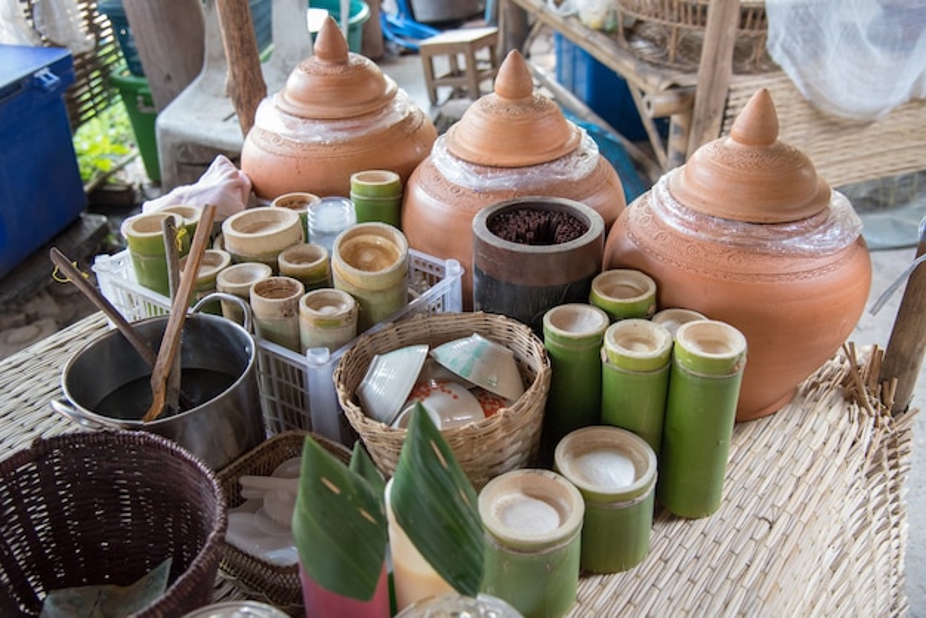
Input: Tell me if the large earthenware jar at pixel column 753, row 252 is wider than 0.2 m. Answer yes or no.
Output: yes
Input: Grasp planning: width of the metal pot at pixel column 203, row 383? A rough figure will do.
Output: approximately 0.2 m
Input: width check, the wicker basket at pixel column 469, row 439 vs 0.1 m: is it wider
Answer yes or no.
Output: yes
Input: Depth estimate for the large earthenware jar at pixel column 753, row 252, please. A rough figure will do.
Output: approximately 1.5 m
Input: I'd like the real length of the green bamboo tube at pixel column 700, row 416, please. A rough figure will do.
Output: approximately 0.2 m
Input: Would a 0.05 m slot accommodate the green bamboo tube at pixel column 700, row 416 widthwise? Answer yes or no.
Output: no
